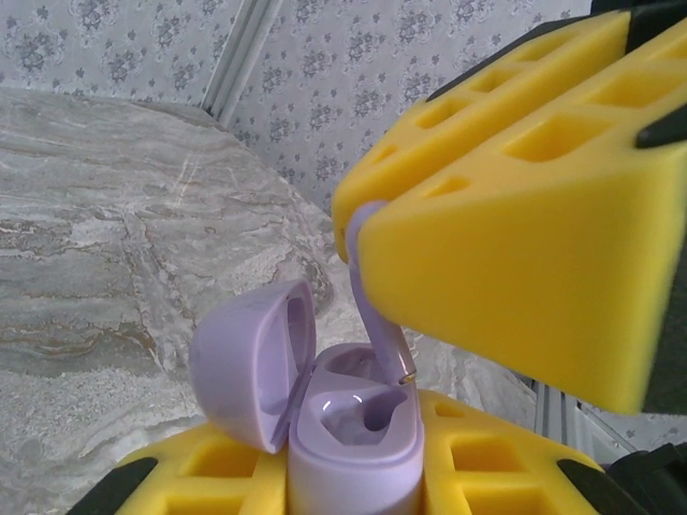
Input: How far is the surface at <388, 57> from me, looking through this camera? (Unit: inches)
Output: 25.7 inches
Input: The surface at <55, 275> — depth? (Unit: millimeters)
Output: 322 millimeters
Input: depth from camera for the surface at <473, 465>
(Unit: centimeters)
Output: 6.8 centimeters
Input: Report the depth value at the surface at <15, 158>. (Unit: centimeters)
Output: 39.4 centimeters
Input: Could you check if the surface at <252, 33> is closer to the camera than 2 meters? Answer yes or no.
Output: yes
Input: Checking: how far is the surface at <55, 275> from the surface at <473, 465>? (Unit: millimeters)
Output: 355 millimeters
